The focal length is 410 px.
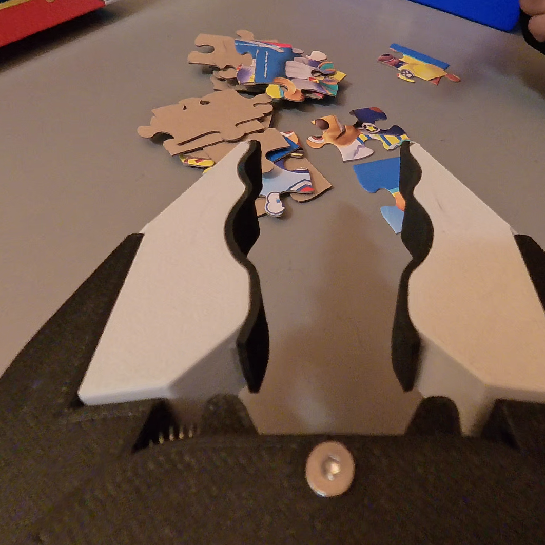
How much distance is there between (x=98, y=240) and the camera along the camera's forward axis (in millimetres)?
217

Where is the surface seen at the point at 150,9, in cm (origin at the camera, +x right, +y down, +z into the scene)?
(-10.7, -23.6, 34.7)

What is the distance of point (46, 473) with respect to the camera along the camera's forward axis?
0.213 feet

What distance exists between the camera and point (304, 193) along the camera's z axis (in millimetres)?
235

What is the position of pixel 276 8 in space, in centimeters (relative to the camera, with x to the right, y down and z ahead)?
(0.4, -26.3, 36.7)

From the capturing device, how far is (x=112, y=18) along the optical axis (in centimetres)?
33.2

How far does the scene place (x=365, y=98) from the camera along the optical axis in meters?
0.294

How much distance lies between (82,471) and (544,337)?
71mm

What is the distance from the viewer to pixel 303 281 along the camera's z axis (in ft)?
0.684

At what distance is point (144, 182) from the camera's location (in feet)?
0.780

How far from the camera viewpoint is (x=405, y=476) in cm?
5.4

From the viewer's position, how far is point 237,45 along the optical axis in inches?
11.44

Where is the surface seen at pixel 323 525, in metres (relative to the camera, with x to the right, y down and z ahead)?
(0.007, 0.026, 0.052)
